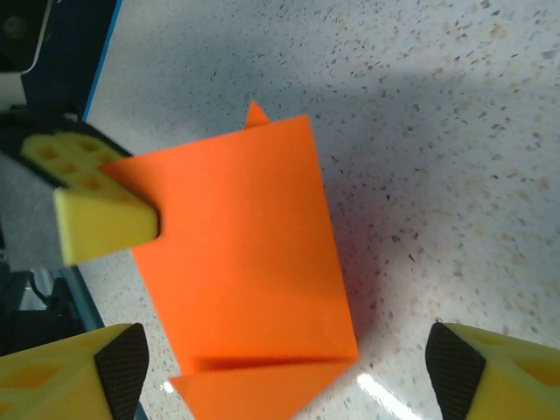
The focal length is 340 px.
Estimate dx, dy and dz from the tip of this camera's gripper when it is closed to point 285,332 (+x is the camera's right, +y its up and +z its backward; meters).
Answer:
(0.001, -0.018, -0.058)

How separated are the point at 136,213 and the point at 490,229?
0.475ft

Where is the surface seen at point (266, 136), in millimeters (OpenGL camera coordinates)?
(-5, 28, -124)

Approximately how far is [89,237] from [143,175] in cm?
3.3

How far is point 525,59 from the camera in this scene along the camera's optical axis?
0.138 meters

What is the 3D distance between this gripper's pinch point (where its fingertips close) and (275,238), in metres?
0.051

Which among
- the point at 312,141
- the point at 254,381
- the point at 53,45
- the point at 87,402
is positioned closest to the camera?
the point at 87,402

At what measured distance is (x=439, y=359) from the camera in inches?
3.42

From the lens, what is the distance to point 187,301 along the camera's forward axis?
0.524ft

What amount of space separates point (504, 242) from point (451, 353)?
2.86 inches

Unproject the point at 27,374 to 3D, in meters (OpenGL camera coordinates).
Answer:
(-0.053, -0.033, -0.071)

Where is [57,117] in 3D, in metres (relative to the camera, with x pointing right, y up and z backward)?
(-0.111, 0.047, -0.168)

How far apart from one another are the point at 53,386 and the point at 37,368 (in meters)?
0.015

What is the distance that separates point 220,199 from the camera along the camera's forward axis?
13.8 centimetres

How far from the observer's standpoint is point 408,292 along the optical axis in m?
0.156

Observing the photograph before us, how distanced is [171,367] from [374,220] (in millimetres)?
213

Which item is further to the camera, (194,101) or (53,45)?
(53,45)

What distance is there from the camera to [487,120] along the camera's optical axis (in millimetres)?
144

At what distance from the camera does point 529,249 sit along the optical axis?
0.127m

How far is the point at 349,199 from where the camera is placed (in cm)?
18.6

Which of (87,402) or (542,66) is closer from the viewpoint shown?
(87,402)

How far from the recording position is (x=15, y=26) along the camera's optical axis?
139 millimetres

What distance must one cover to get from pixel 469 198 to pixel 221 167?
104mm

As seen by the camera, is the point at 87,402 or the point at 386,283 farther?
the point at 386,283

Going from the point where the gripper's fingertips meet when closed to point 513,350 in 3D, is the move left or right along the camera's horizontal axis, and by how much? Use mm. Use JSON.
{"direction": "right", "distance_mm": 48}

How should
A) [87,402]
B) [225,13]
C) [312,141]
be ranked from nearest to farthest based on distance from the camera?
[87,402] < [312,141] < [225,13]

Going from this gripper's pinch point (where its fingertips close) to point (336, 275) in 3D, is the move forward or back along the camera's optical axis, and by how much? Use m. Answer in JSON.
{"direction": "forward", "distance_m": 0.044}
